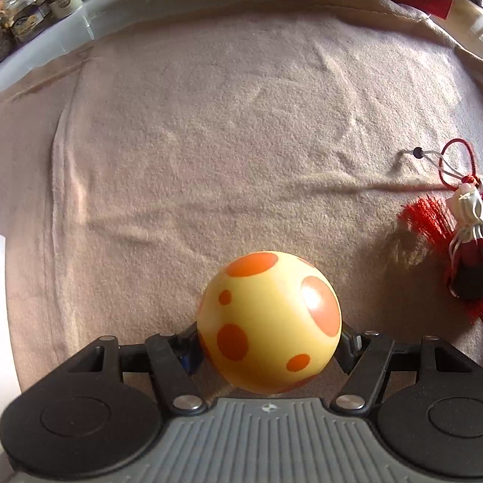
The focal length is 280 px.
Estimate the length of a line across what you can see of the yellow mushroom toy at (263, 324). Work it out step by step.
Physical span: about 5.5 cm
Edge pixels: (211, 363), (326, 279)
Span in the image = sqrt((326 - 211)^2 + (363 - 279)^2) = 142 px
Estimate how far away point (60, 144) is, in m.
0.180
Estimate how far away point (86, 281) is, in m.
0.161
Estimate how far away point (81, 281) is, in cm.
16.1
